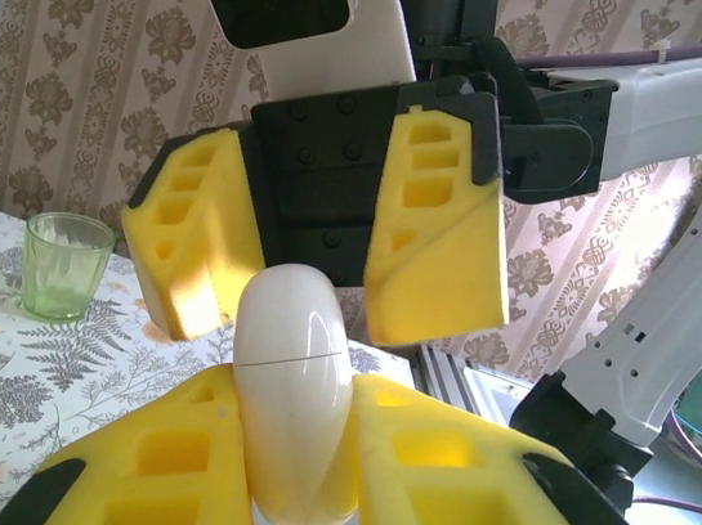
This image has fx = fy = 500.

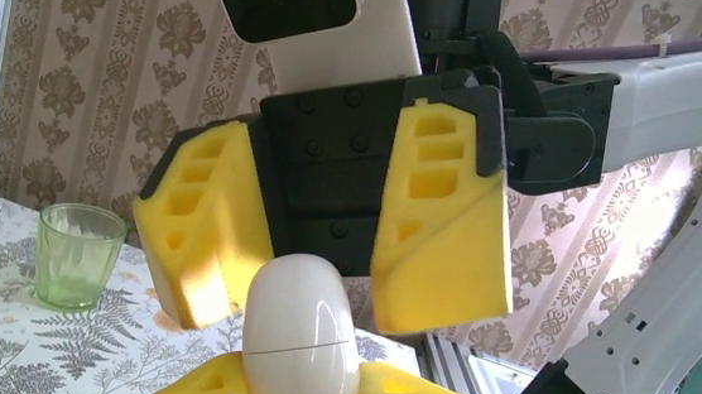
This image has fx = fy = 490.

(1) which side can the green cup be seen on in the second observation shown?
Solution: Left
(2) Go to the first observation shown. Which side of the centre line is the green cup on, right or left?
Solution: Left
